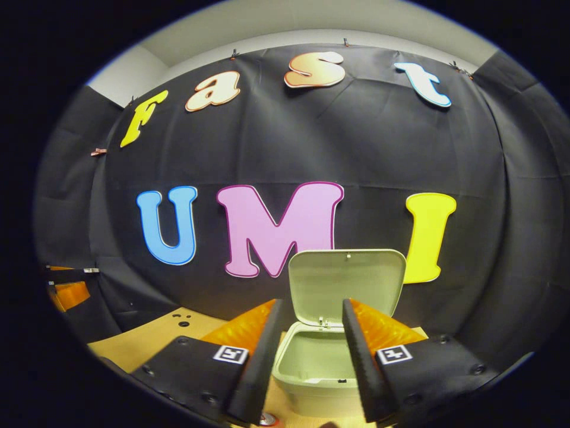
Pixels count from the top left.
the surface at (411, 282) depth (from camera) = 43.0 centimetres.
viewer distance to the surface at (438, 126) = 37.7 centimetres.
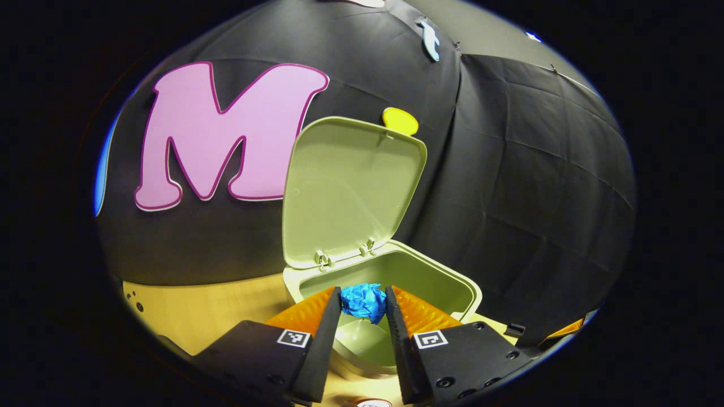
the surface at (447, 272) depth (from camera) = 23.7 centimetres.
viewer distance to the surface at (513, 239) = 55.9 centimetres.
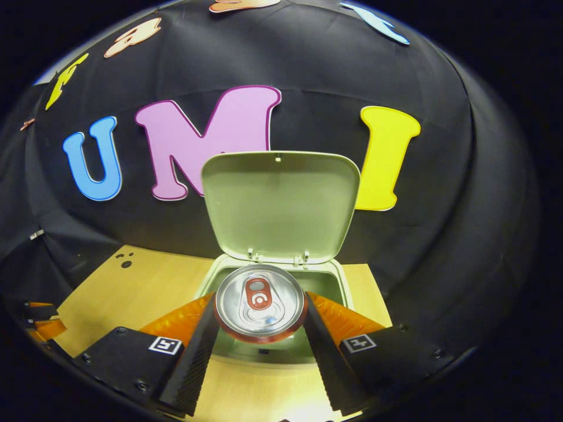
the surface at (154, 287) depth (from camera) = 49.7 centimetres.
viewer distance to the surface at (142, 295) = 45.0 centimetres.
